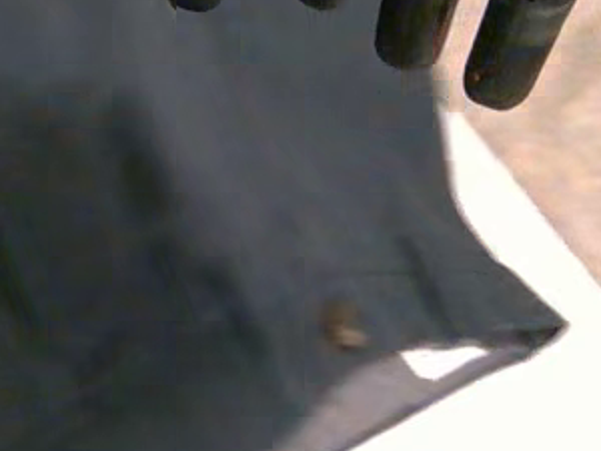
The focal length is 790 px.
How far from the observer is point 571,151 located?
691 mm

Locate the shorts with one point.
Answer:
(99, 311)

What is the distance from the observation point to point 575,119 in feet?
2.260

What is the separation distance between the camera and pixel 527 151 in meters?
0.708

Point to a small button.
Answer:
[341, 325]

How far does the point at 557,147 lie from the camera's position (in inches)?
27.41

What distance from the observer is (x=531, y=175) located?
2.321 ft

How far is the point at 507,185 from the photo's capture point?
0.695m

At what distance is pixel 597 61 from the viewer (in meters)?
0.679
